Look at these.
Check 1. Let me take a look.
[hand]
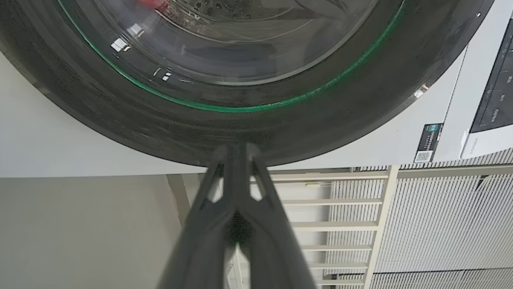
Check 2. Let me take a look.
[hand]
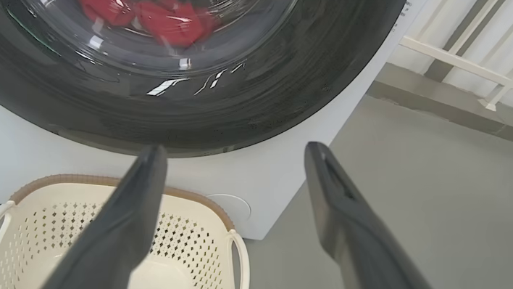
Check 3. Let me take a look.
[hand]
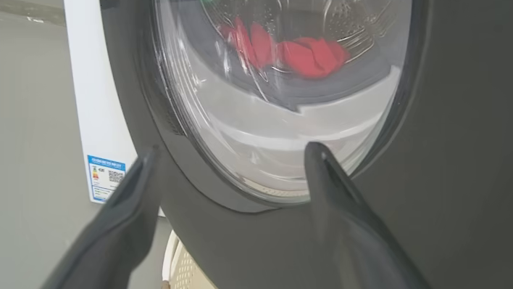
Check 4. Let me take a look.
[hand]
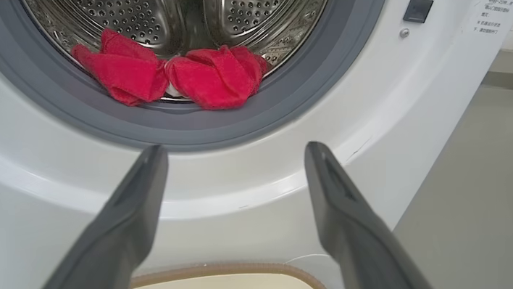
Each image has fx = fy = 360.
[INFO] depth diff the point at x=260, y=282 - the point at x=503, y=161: -59.1 centimetres
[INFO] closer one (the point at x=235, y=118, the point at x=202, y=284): The point at x=235, y=118
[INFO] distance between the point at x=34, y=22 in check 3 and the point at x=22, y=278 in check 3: 88.4 centimetres
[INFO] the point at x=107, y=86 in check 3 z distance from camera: 48.2 centimetres
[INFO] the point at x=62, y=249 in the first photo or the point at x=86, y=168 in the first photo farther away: The point at x=62, y=249 in the first photo
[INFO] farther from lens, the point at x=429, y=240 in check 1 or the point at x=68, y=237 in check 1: The point at x=429, y=240 in check 1
